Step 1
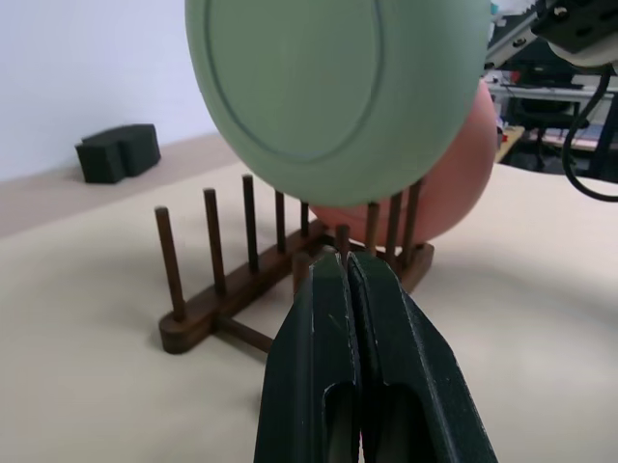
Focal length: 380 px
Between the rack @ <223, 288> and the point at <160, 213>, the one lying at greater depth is the rack @ <223, 288>.
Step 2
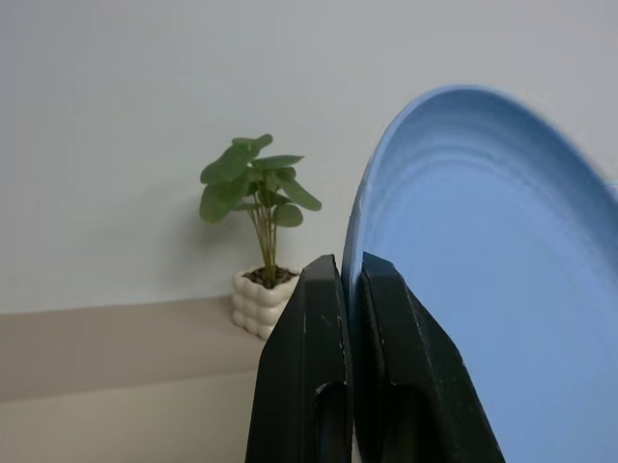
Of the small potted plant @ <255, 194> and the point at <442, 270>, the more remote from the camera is the small potted plant @ <255, 194>.
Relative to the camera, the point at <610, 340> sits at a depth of 7 inches.
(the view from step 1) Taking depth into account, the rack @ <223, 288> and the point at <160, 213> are 3 inches apart.
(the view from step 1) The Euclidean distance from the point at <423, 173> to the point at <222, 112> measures 5 inches.
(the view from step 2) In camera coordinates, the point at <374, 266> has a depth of 3 inches.
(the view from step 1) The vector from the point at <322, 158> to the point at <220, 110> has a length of 3 inches.
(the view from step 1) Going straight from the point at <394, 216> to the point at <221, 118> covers 5 inches.
